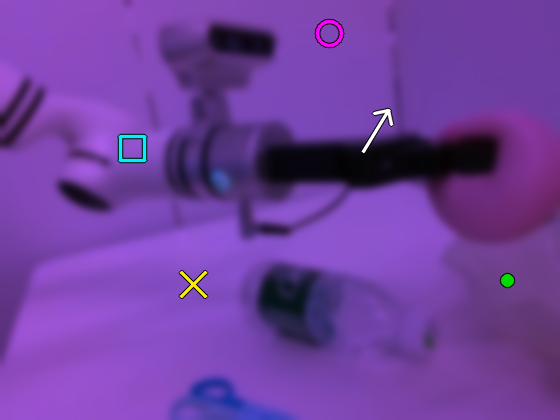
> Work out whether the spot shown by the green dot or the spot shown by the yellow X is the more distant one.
the spot shown by the yellow X
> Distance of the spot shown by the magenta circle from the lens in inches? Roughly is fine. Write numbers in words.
thirty-three inches
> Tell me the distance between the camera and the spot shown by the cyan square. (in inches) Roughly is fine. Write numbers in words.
seventeen inches
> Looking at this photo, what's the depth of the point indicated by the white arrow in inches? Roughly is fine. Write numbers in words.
thirty-six inches
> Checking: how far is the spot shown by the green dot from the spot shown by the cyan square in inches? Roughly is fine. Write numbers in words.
thirteen inches
